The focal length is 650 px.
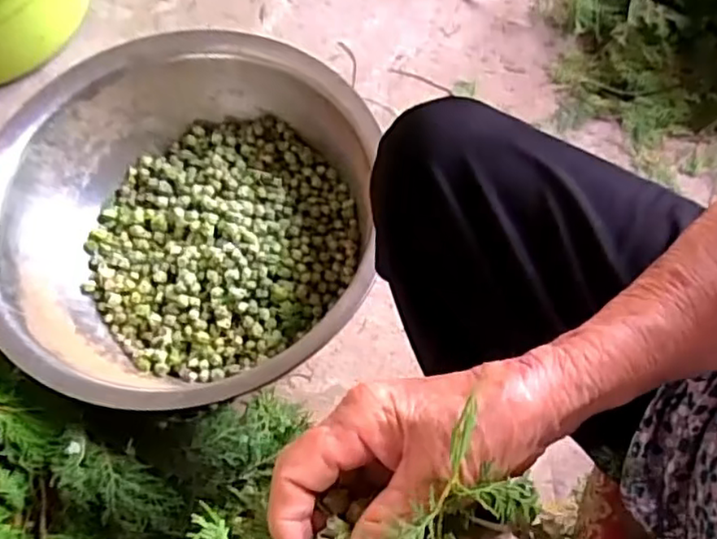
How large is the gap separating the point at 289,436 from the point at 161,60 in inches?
18.18

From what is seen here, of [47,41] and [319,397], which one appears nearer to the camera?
[319,397]

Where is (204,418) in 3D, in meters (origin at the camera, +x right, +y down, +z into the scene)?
(-0.170, 0.172, 0.752)

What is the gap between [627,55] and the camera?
0.877m

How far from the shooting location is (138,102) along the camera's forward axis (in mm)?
869

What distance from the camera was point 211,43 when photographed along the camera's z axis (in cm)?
82.8

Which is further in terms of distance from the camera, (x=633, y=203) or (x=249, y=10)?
(x=249, y=10)

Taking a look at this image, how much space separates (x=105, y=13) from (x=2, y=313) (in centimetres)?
51.6

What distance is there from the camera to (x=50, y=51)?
0.984m

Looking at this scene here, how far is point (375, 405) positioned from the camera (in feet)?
0.823

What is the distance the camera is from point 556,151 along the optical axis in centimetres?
42.1

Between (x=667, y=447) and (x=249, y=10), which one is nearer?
(x=667, y=447)

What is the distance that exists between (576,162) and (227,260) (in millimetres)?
485

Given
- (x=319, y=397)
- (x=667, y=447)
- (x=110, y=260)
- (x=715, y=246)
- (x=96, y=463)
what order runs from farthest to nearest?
1. (x=110, y=260)
2. (x=319, y=397)
3. (x=96, y=463)
4. (x=667, y=447)
5. (x=715, y=246)

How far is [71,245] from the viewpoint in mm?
852

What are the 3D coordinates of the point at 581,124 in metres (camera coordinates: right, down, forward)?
(0.306, -0.194, 0.876)

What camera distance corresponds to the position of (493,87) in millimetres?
914

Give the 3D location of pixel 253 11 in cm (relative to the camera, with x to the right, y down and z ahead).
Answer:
(-14.1, -36.3, 102.4)

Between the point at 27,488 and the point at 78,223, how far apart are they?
0.327 metres

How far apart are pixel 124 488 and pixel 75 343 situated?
0.657ft

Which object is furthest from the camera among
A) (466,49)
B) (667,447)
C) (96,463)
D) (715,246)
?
(466,49)

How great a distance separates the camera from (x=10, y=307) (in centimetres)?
73.4

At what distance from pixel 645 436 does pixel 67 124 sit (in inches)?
28.98
